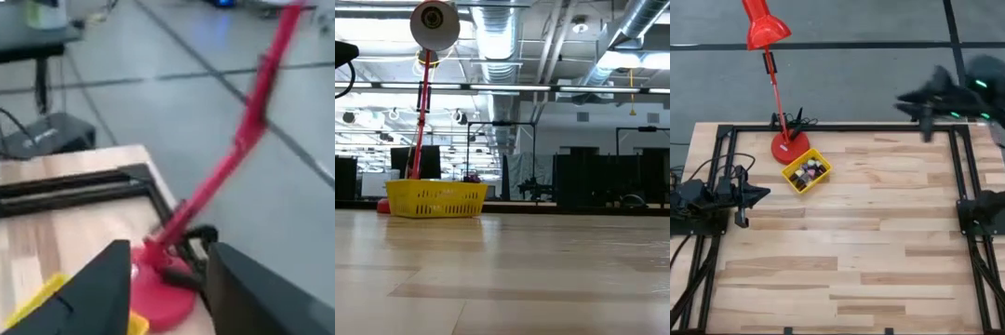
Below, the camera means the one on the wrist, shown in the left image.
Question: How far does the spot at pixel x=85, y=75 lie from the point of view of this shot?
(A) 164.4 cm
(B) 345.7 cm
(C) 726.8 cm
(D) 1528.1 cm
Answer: (B) 345.7 cm

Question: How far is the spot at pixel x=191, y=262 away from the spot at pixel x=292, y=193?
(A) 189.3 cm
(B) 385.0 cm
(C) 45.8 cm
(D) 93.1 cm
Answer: (A) 189.3 cm

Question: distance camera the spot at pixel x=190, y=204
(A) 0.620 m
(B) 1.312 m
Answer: (A) 0.620 m

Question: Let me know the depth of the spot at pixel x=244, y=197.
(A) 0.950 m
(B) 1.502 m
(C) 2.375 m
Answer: (C) 2.375 m

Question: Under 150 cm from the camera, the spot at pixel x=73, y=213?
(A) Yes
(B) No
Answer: (A) Yes

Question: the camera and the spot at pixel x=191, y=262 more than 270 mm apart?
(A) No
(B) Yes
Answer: (B) Yes

